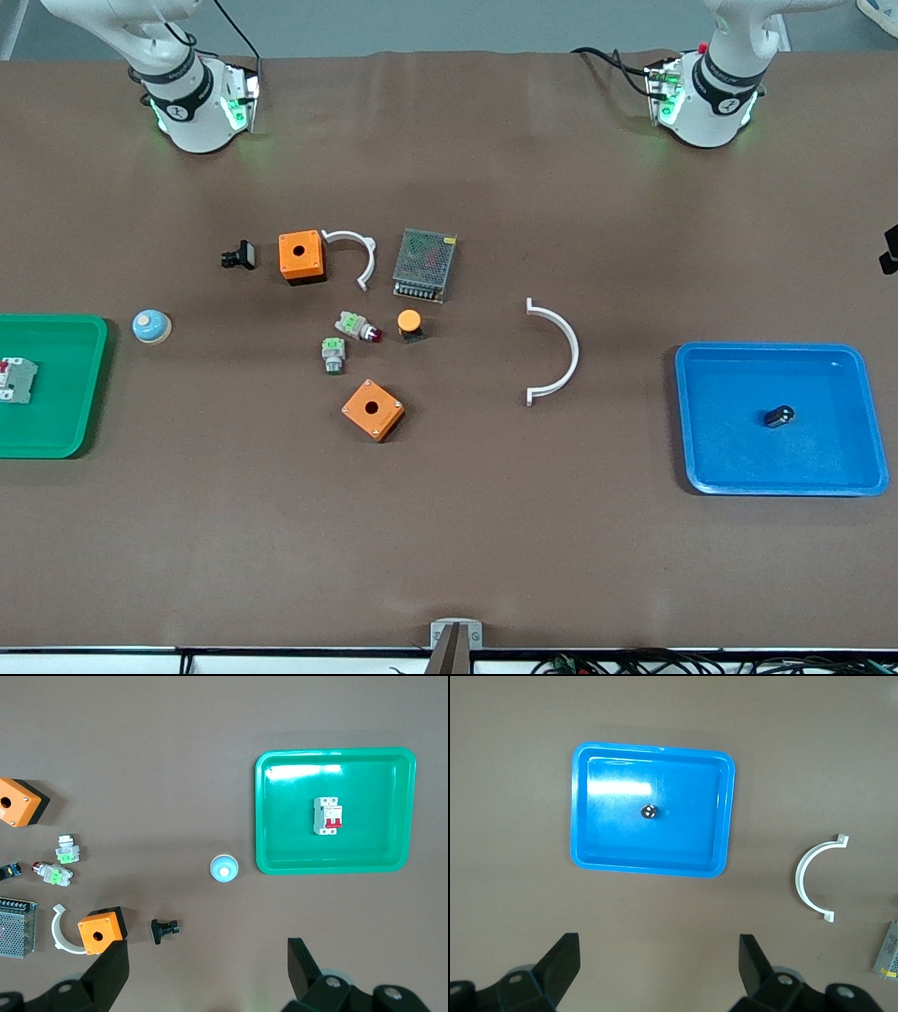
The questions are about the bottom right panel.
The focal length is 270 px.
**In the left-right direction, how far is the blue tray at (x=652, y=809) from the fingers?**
1.5 inches left.

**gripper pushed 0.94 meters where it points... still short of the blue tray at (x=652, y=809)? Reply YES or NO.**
NO

